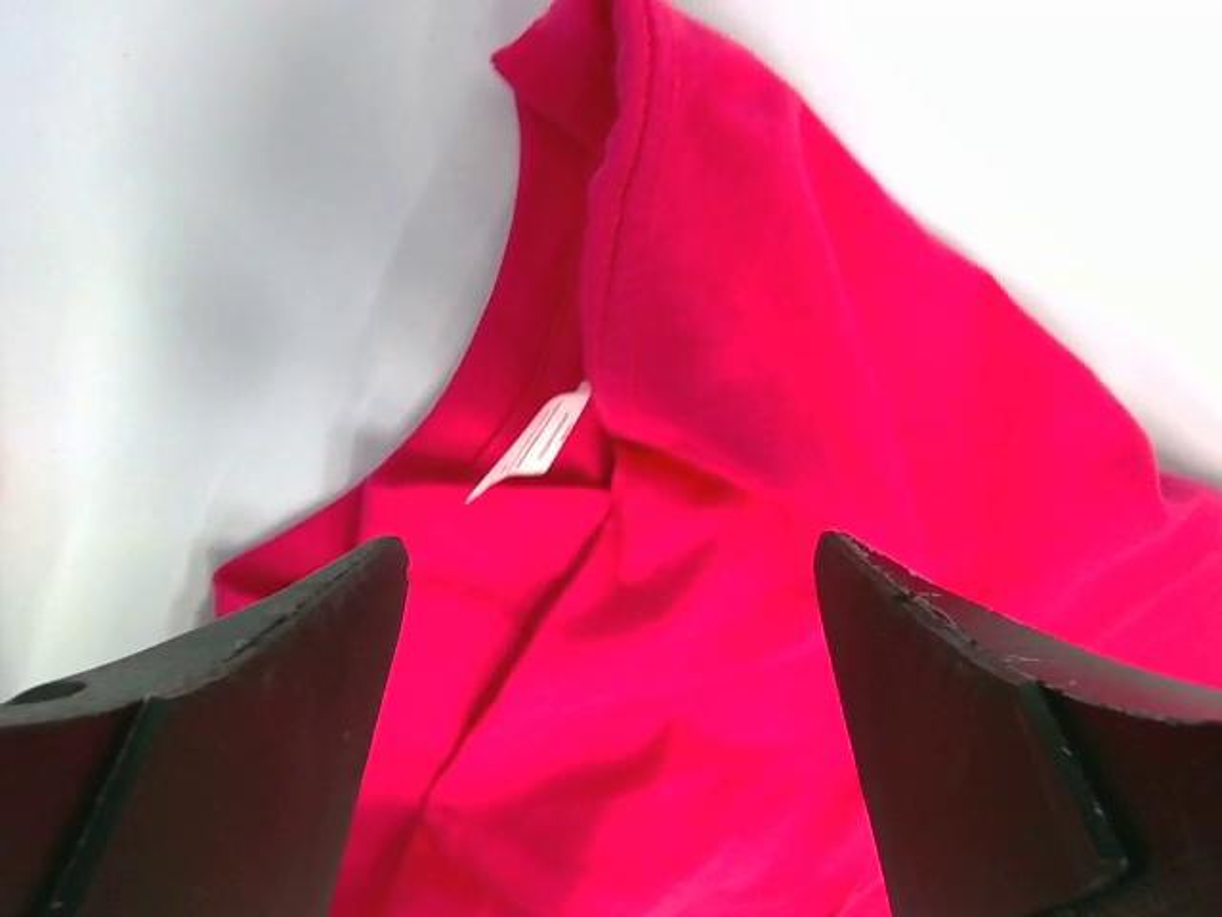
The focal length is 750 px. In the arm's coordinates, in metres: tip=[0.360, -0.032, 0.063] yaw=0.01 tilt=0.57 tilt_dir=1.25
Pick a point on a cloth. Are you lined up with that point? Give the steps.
Cloth: at (613, 736)
Spot straight below the gripper: (574, 474)
Offset right in the picture ≈ 0.009 m
Offset up in the picture ≈ -0.086 m
Picture right, in the arm's axes = (cos(yaw), sin(yaw)) = (cos(0.01), sin(0.01)) = (1.000, 0.010)
Picture up, in the arm's axes = (-sin(yaw), cos(yaw)) = (-0.010, 1.000)
Move = offset right × picture right + offset up × picture up = 0.009 × (1.000, 0.010) + (-0.086) × (-0.010, 1.000) = (0.010, -0.086) m
Target = tip + move = (0.360, -0.032) + (0.010, -0.086) = (0.370, -0.118) m
Distance to move = √(0.010² + (-0.086)²) = 0.087 m
Lined up (within 0.02 m)? 0.087 ≥ 0.02, so no
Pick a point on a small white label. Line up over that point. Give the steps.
Small white label: at (527, 459)
Spot straight below the gripper: (574, 474)
Offset right in the picture ≈ -0.012 m
Offset up in the picture ≈ 0.005 m
Picture right, in the arm's axes = (cos(yaw), sin(yaw)) = (cos(0.01), sin(0.01)) = (1.000, 0.010)
Picture up, in the arm's axes = (-sin(yaw), cos(yaw)) = (-0.010, 1.000)
Move = offset right × picture right + offset up × picture up = -0.012 × (1.000, 0.010) + 0.005 × (-0.010, 1.000) = (-0.012, 0.005) m
Target = tip + move = (0.360, -0.032) + (-0.012, 0.005) = (0.348, -0.027) m
Distance to move = √((-0.012)² + 0.005²) = 0.013 m
Lined up already (within 0.02 m)? 0.013 < 0.02, so yes
